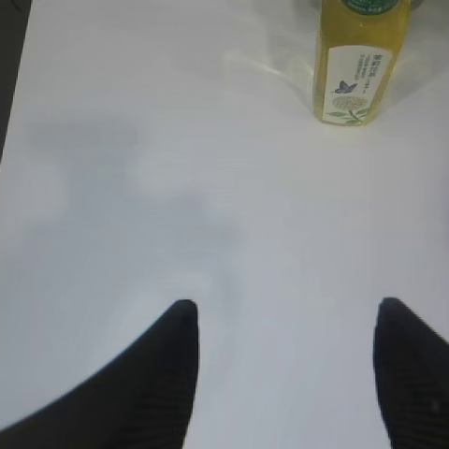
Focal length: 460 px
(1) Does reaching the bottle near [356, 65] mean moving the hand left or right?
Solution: Right, that's it.
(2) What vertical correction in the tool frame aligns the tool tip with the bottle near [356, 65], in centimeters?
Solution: Approximately 5.0 centimeters up.
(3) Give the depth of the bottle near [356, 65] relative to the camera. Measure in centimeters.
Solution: Somewhere near 33.4 centimeters.
